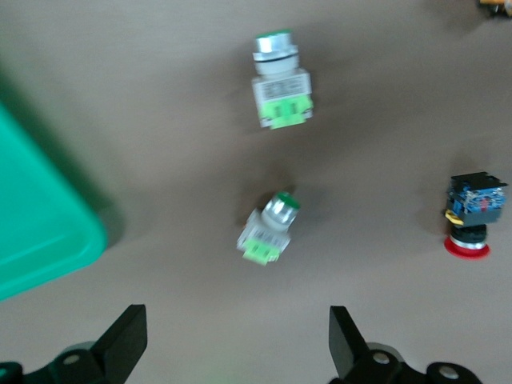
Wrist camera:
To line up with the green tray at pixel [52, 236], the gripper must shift left.
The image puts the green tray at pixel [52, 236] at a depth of 29.3 cm.
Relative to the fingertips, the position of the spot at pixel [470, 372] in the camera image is lower.
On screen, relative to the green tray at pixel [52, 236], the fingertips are lower.
